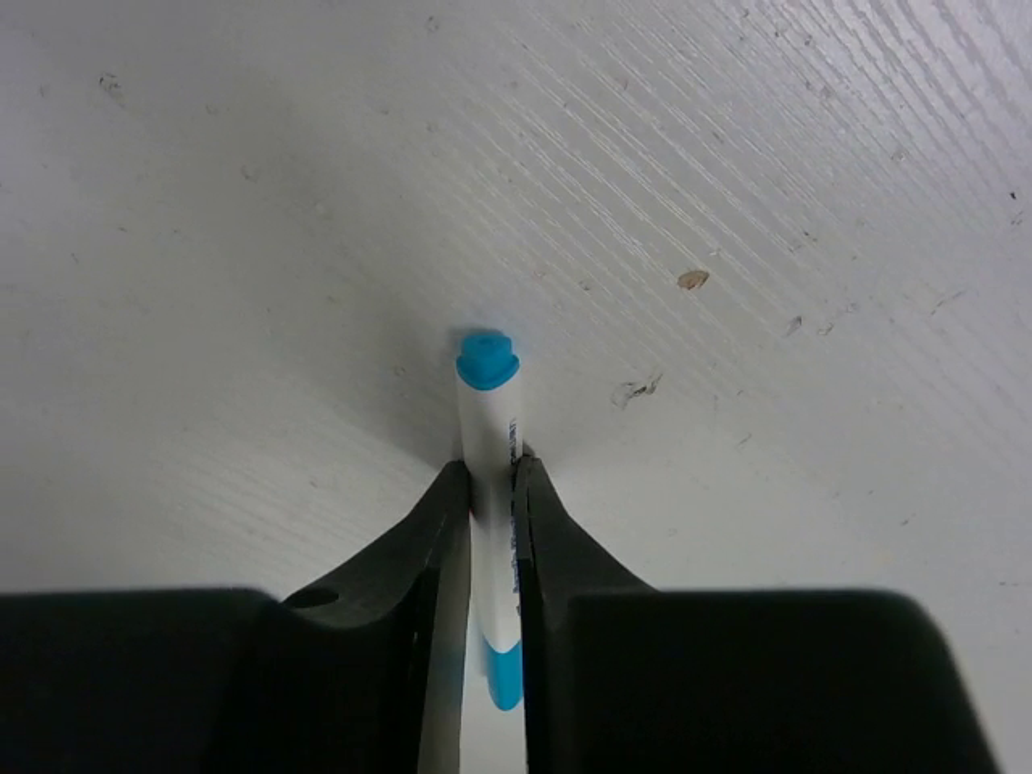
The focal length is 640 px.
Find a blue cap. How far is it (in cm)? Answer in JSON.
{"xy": [486, 363], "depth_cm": 12.7}
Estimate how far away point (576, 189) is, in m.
0.113
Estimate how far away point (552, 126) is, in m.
0.107
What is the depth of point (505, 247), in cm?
11.9
